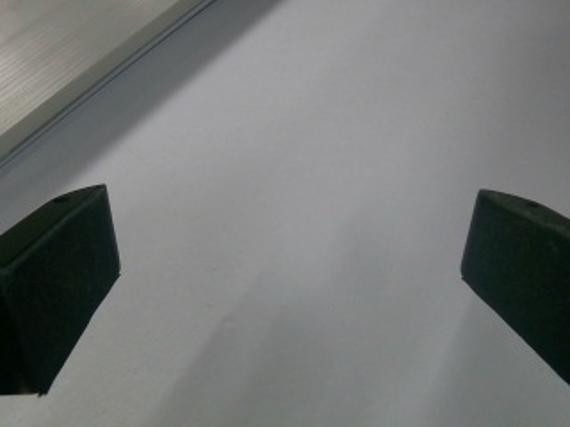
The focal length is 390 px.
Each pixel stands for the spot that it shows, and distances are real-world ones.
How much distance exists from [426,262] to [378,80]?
10.5 cm

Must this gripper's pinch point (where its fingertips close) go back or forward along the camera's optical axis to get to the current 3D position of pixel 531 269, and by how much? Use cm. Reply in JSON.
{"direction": "back", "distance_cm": 3.7}

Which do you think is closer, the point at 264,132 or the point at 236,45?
the point at 264,132

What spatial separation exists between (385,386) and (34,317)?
0.107m

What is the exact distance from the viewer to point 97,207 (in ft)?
0.280

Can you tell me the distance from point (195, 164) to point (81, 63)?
9.2 centimetres

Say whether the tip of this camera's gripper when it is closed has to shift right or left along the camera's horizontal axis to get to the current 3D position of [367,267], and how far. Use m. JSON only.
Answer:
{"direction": "right", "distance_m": 0.028}

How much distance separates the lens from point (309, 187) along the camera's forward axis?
0.172 metres

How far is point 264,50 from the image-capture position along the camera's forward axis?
0.225m

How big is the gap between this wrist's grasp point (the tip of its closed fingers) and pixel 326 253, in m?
0.045

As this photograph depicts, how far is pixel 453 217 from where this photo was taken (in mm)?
161

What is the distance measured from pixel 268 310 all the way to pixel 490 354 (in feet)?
0.252

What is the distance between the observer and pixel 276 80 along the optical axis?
0.210m

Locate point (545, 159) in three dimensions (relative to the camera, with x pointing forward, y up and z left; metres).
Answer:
(0.175, 0.024, -0.114)

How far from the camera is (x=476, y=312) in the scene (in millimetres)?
141

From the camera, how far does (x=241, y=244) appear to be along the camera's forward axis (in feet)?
0.519

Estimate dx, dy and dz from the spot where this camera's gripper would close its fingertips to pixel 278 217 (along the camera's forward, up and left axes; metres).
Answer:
(0.052, 0.005, 0.007)

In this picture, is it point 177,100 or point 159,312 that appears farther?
point 177,100

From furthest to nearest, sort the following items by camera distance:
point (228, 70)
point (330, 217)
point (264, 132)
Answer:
1. point (228, 70)
2. point (264, 132)
3. point (330, 217)

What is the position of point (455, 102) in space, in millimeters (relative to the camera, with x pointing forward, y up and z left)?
(196, 55, -84)

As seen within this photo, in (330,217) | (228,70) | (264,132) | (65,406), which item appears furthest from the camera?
(228,70)

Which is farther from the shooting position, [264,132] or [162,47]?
[162,47]

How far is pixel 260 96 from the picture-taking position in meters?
0.204

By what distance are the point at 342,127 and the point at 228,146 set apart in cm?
5.6

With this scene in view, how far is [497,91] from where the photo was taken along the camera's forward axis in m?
0.198

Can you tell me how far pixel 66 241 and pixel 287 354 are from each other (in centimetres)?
8.6

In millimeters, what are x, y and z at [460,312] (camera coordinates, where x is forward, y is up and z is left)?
(141, -35, -62)
